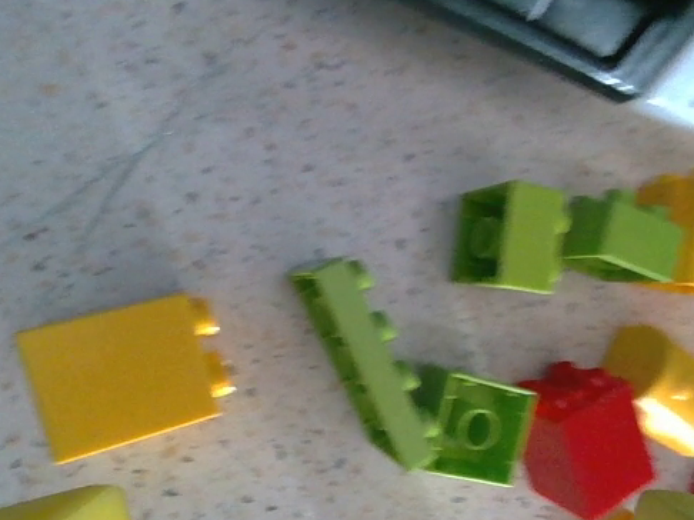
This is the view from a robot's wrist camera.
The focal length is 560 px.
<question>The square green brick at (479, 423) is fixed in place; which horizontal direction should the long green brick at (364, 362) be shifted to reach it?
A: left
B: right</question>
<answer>B: right</answer>
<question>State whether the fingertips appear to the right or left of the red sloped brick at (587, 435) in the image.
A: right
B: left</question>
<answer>B: left</answer>
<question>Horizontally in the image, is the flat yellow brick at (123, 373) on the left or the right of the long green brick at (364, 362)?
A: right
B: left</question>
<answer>B: left</answer>
